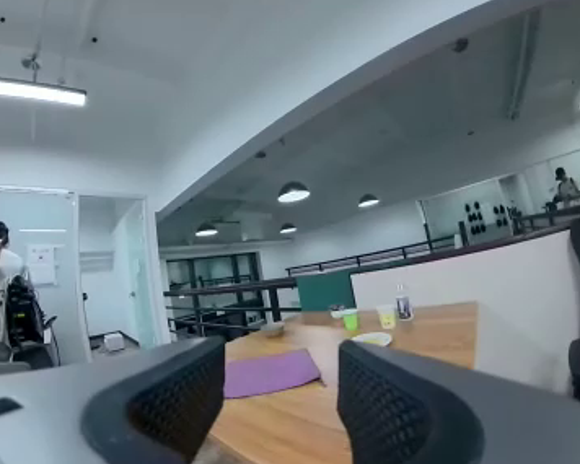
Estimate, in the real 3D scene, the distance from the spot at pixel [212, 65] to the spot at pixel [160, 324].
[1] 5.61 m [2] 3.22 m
[2] 3.22 m

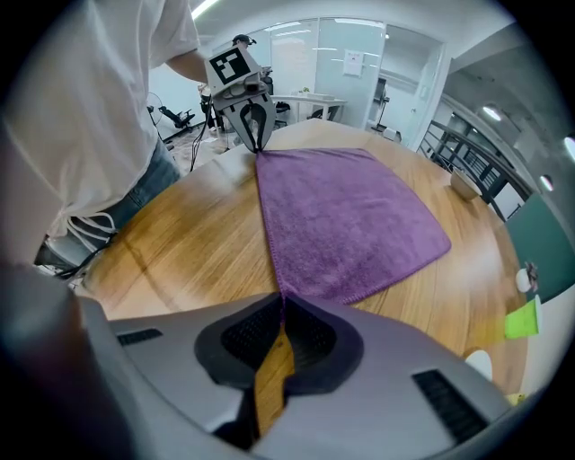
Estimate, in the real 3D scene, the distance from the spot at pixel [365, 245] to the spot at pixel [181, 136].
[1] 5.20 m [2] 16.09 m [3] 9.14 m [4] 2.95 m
[1] 5.20 m

